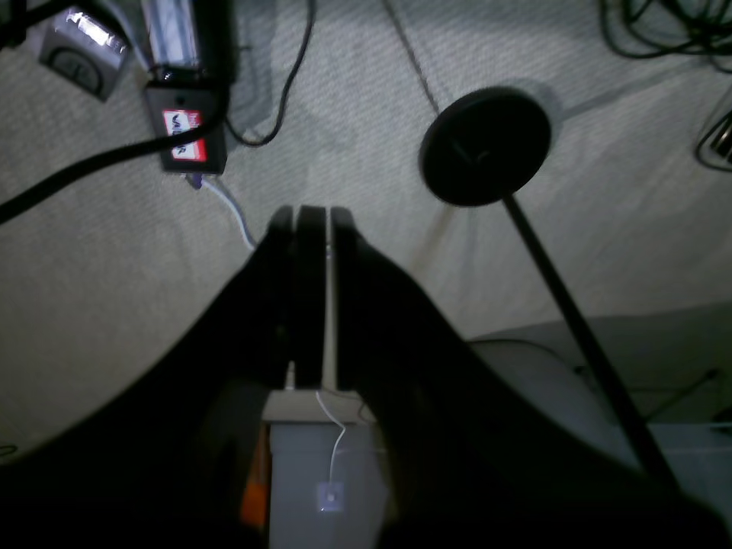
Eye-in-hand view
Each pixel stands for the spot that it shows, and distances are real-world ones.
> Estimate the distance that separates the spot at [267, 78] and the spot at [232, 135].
10.7 centimetres
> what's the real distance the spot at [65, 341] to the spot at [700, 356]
176.4 centimetres
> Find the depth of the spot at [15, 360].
95.2 centimetres
